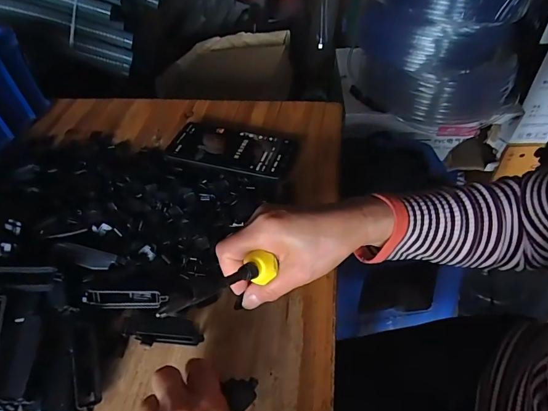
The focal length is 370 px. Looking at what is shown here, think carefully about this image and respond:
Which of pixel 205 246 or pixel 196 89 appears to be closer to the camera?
pixel 205 246

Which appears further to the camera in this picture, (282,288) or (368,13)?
(368,13)

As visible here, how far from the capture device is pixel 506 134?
3.157 feet

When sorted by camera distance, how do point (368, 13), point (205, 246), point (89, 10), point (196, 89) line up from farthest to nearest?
1. point (196, 89)
2. point (368, 13)
3. point (89, 10)
4. point (205, 246)

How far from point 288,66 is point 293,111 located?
62.0 centimetres

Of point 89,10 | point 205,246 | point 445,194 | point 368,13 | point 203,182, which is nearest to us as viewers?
point 445,194

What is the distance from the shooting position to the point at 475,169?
1.029 meters

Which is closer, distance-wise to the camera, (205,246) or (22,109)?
(205,246)

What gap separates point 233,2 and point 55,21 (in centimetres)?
138.7

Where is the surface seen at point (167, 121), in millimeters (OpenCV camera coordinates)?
(-161, -128, 564)

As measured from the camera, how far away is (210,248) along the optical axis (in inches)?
15.21

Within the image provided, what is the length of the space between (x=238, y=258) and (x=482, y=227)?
0.217 meters

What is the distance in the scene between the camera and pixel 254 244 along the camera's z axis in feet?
0.917

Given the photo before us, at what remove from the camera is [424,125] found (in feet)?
3.029

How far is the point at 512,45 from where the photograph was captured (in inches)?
32.19

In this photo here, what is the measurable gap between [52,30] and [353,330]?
961 mm

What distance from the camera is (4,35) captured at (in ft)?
1.701

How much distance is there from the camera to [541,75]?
2.873ft

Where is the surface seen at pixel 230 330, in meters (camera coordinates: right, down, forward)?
(-0.039, 0.112, 0.333)

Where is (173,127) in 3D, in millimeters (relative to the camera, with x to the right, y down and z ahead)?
(-149, -115, 552)

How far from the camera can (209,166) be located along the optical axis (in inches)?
18.21

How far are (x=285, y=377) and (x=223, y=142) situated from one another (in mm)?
301

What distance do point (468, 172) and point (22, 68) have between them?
1046 millimetres
